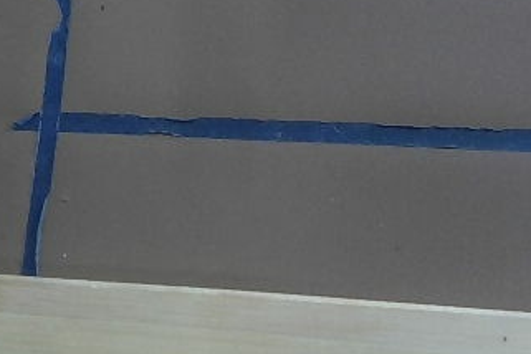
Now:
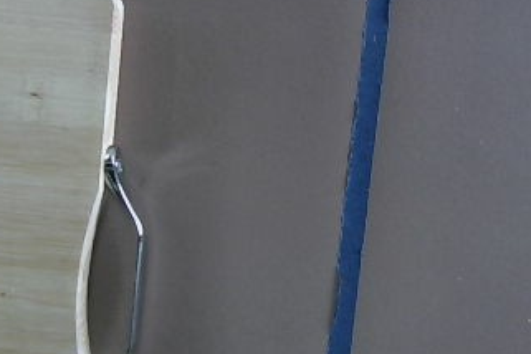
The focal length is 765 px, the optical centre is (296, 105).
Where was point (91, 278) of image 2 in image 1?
out of view
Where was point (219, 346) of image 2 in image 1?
out of view
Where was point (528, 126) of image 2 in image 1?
out of view
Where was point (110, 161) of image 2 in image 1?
out of view
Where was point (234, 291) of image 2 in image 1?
out of view
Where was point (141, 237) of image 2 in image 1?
out of view
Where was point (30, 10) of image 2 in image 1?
out of view
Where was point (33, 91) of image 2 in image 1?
out of view
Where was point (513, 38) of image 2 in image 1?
out of view
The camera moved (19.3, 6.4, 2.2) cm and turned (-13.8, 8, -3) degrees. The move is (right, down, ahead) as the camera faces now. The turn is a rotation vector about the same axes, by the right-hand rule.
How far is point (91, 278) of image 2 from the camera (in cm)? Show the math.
Match in image 1: out of view, so can't triangulate
Depth ≈ 33.2 cm
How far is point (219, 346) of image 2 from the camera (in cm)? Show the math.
Match in image 1: out of view, so can't triangulate
Depth ≈ 33.5 cm
